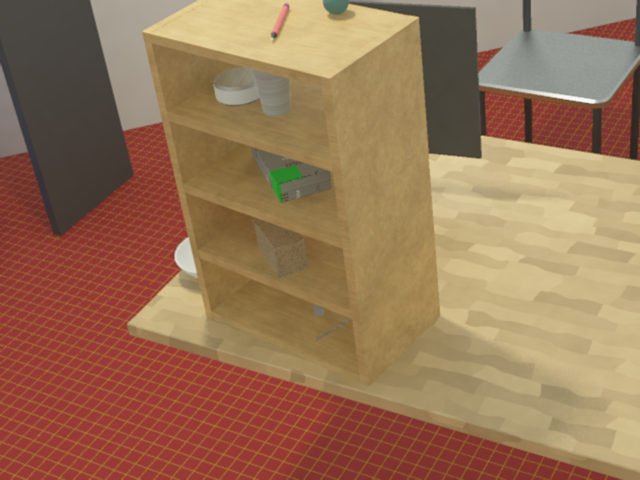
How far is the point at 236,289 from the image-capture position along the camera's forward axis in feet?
7.14

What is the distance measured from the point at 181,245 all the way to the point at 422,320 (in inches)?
21.93

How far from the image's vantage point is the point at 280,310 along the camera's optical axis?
211.1cm

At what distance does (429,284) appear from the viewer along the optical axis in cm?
200.1

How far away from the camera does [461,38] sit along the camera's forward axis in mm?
2169

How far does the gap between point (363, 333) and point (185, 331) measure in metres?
0.42

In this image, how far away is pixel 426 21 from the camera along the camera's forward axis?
2178 mm

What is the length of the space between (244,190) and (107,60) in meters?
2.54

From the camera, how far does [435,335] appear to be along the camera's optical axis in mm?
2024

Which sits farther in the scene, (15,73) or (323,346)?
(15,73)

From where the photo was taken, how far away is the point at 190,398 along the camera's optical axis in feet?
10.19

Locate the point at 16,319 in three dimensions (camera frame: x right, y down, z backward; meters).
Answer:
(-0.959, 0.251, -3.508)

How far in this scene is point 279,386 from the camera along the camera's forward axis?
3.10 meters

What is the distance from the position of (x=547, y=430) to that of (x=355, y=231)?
450mm

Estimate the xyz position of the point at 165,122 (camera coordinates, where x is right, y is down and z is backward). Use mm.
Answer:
(-265, -202, -1905)

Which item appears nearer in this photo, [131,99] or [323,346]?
[323,346]

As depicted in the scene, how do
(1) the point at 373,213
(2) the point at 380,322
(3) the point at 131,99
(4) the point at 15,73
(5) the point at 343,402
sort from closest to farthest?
(1) the point at 373,213 → (2) the point at 380,322 → (5) the point at 343,402 → (4) the point at 15,73 → (3) the point at 131,99
